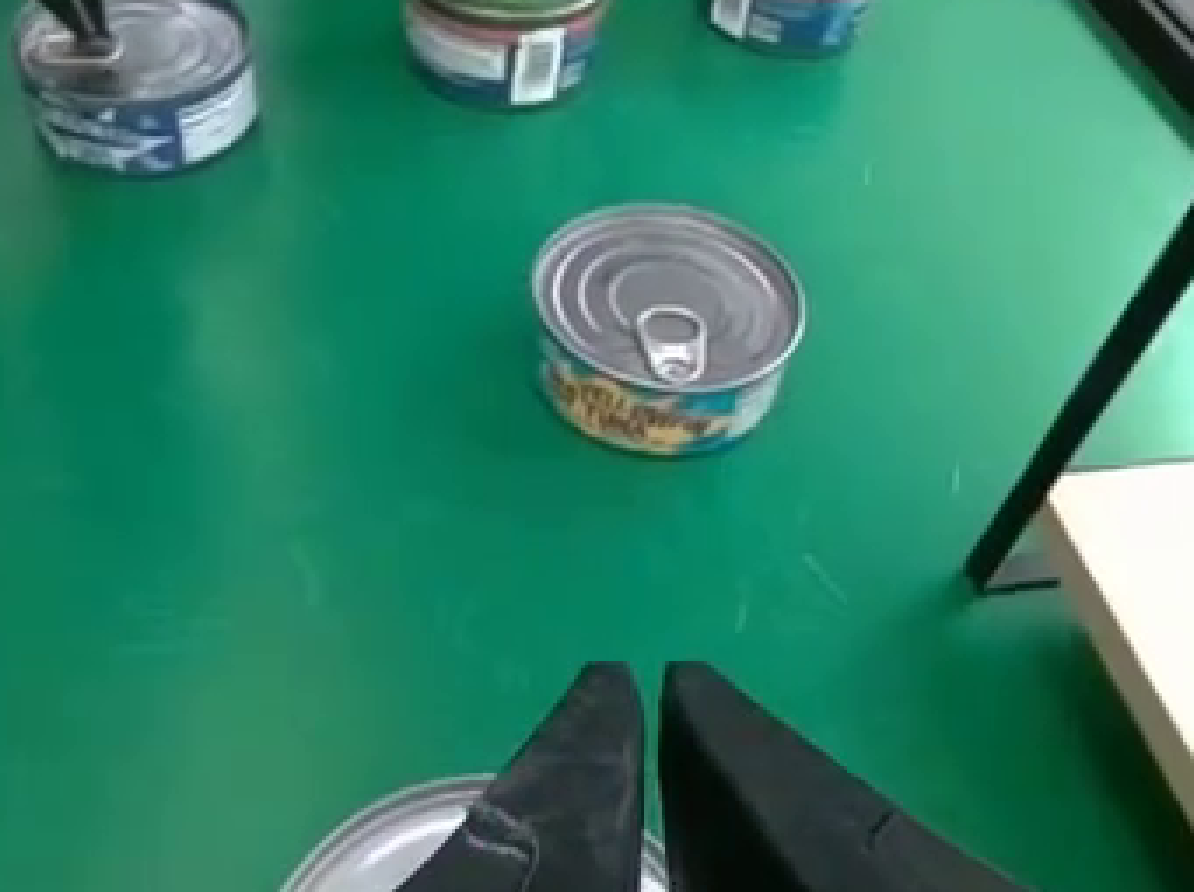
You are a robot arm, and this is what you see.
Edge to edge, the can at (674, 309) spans 82 millimeters.
